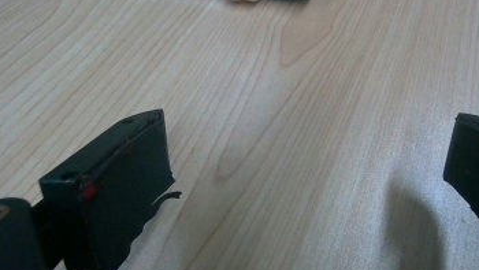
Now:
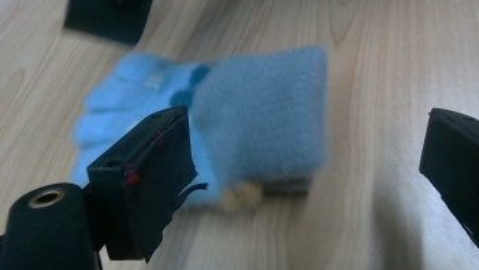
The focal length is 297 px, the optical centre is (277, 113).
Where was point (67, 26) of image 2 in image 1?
moved
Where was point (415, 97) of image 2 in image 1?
out of view
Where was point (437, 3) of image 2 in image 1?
out of view
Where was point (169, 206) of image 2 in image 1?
on the gripper
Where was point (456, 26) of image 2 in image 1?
out of view
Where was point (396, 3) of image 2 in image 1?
out of view
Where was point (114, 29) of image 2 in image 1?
moved
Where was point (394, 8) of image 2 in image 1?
out of view
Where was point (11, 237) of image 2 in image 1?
on the gripper
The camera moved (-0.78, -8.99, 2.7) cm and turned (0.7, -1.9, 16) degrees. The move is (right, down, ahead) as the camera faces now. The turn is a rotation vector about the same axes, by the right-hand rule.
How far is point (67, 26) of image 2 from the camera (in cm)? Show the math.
Same point in image 1: it moved, so can't triangulate
Estimated depth: about 9.4 cm
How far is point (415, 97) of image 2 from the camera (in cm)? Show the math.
Same point in image 1: out of view, so can't triangulate
Estimated depth: about 14.2 cm
